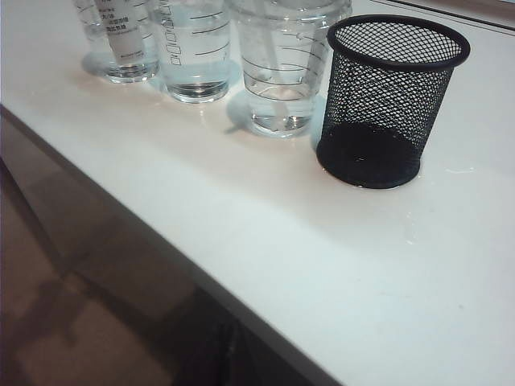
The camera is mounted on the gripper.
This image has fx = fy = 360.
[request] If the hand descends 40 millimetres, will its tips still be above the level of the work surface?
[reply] Yes.
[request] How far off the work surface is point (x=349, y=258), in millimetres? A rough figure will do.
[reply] 0
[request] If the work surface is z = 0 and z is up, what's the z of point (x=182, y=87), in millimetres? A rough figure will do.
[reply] 15
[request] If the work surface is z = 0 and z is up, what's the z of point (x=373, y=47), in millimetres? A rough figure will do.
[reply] 85
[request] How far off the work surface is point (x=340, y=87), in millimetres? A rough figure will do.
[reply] 67
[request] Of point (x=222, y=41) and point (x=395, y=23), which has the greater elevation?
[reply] point (x=395, y=23)
